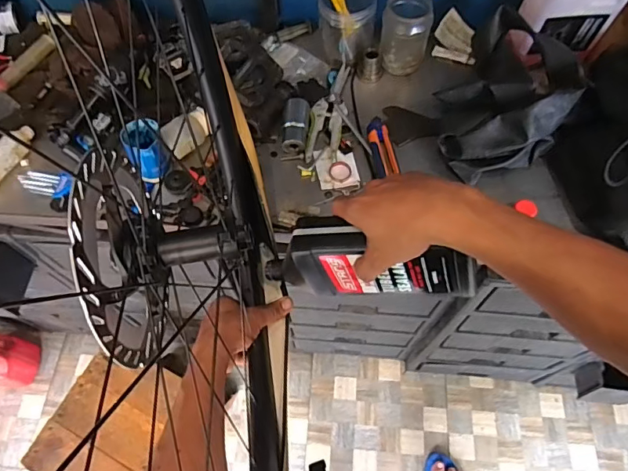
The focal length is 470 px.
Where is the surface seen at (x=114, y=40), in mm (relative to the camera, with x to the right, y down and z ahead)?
(-328, -320, 765)

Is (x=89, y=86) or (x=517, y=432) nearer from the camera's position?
(x=89, y=86)

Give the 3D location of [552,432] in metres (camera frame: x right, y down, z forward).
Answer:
(0.667, 0.553, 1.342)

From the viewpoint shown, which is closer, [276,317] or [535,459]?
[276,317]

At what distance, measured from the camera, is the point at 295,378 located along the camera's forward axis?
55.68 inches

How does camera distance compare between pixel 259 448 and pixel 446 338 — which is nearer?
pixel 259 448

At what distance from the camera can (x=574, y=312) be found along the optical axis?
1.206ft

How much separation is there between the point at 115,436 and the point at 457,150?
90.4 centimetres

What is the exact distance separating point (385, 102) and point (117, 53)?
44.5cm

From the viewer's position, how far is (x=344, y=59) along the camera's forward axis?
2.628ft

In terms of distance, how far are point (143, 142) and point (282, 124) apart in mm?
208

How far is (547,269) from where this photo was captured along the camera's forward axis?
1.202 ft

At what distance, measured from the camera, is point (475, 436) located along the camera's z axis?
4.425 ft

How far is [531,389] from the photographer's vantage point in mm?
1402

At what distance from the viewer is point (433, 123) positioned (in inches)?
28.54

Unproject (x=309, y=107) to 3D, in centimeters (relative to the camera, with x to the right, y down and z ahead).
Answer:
(-0.8, -20.1, 74.1)

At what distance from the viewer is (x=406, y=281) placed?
51.1 centimetres

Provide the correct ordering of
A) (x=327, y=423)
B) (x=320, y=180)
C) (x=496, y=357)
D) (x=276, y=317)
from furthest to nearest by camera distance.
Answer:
(x=327, y=423), (x=496, y=357), (x=320, y=180), (x=276, y=317)

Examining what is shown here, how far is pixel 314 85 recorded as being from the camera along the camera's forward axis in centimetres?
78.5

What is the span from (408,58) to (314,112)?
18.0 cm

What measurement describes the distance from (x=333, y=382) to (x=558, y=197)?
0.914 metres

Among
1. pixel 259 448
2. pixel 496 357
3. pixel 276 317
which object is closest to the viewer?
pixel 259 448

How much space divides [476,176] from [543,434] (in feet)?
3.269
